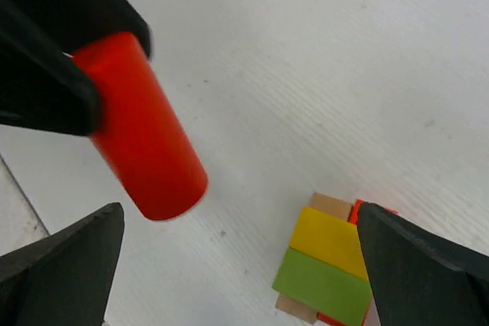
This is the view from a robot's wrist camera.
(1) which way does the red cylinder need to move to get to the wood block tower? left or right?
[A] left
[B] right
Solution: B
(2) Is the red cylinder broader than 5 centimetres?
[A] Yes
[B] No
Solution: B
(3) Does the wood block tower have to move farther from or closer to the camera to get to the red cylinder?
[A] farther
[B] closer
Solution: B
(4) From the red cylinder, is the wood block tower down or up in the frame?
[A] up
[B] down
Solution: B
